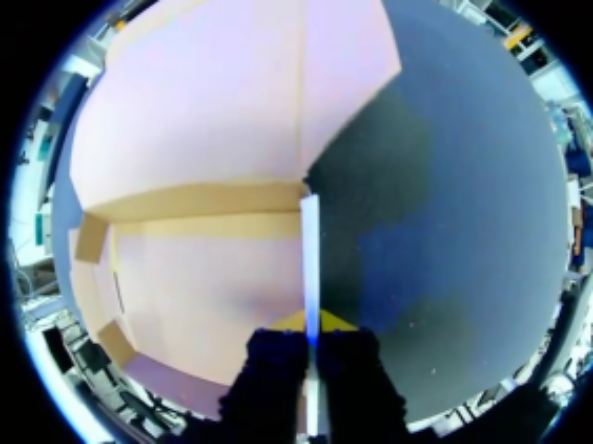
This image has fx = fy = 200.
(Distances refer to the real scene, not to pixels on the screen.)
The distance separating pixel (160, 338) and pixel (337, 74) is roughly 25.4 cm.
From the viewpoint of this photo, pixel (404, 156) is 10.2 cm away.
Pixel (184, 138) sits 10.5 cm from the camera.
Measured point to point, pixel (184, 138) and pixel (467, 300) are 24.1 cm apart.
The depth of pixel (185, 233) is 11.3 cm.
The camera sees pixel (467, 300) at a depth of 10.5 cm.
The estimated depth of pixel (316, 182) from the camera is 10.5 cm.
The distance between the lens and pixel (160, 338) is 11.6 cm.
